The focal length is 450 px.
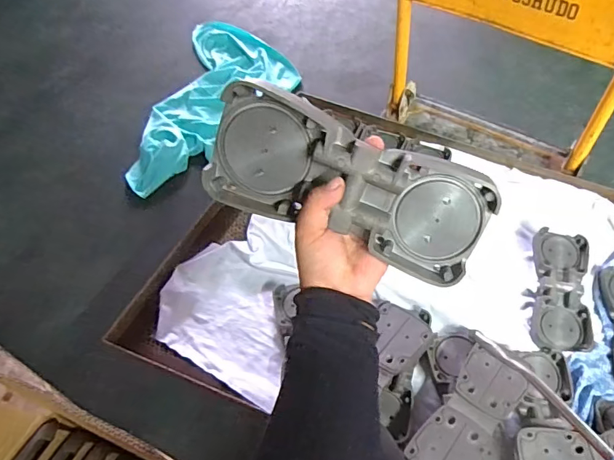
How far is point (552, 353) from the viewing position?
27.37 inches

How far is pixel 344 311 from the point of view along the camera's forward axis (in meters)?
0.37

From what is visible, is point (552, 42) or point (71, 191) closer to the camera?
point (552, 42)

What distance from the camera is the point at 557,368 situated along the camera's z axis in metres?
0.68

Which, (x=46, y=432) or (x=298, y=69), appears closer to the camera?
(x=46, y=432)

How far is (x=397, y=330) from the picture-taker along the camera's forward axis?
0.72 m

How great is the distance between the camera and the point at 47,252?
1.14 m

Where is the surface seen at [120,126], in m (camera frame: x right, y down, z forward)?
(-0.495, -0.284, 1.378)

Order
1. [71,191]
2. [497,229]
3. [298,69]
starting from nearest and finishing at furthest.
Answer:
[497,229], [71,191], [298,69]

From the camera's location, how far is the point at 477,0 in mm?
751

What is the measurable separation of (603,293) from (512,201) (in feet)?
0.86

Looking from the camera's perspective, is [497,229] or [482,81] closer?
[497,229]

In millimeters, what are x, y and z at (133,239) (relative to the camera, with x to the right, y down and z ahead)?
(-404, 28, 1188)

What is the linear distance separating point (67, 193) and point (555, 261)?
1.17 m

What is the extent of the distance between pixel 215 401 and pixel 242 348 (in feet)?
0.38

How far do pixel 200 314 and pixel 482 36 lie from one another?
116.9cm

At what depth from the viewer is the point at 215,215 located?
945 mm

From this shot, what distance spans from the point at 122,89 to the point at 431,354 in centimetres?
119.0

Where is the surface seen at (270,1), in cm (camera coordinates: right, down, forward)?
(-10.9, -80.3, 166.2)

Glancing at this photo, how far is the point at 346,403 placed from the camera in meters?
0.34

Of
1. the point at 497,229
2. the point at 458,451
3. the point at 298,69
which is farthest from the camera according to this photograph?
the point at 298,69

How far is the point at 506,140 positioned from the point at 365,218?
2.487 feet

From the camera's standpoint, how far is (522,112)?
4.059ft
